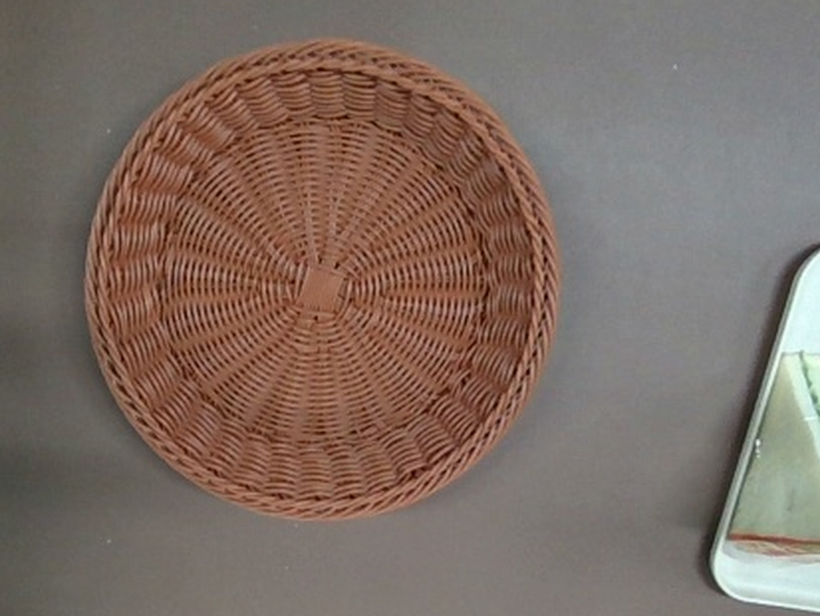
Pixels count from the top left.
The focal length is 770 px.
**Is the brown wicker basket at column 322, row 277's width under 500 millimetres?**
yes

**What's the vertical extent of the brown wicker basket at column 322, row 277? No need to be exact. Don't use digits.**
fifty-eight millimetres

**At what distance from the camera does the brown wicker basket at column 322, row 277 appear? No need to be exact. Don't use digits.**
five hundred thirteen millimetres

